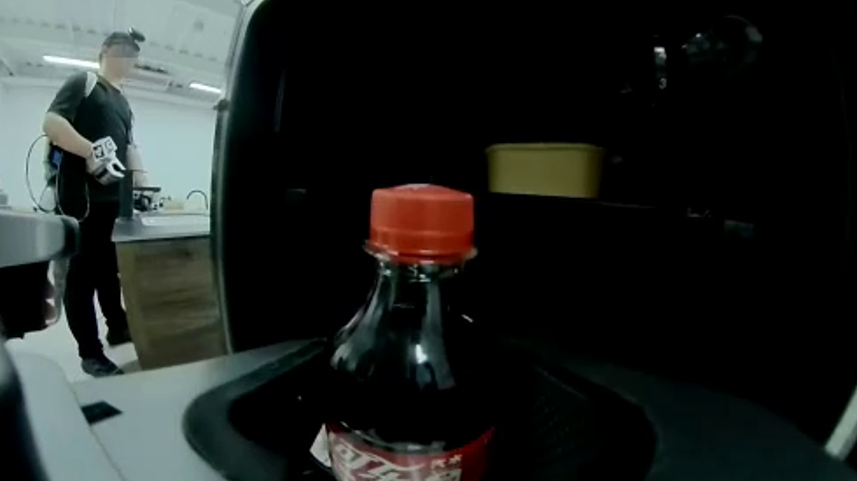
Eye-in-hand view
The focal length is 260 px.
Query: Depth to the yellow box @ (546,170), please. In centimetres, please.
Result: 20.2
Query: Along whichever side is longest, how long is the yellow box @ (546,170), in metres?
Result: 0.094
